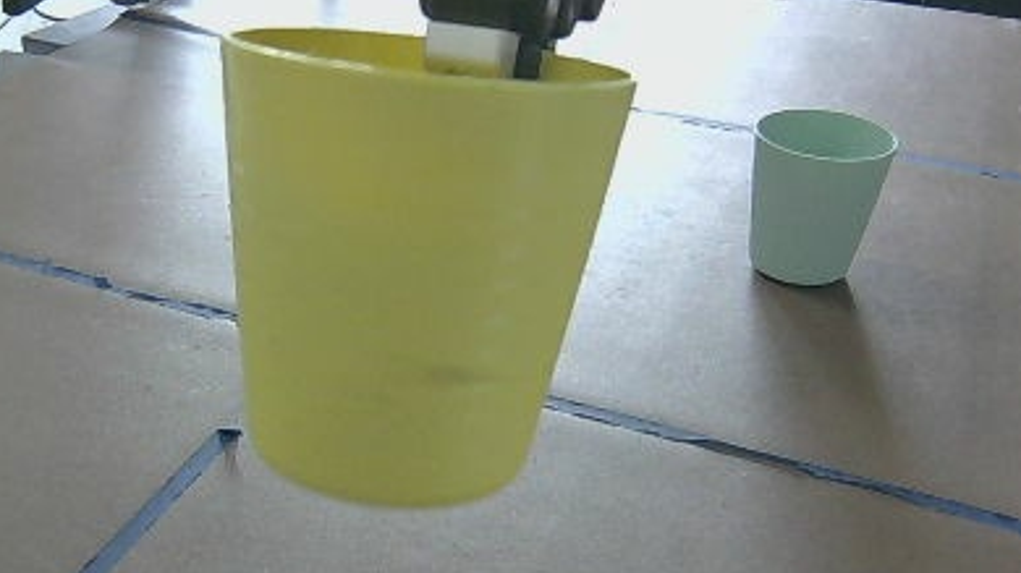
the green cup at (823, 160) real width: 6.6cm
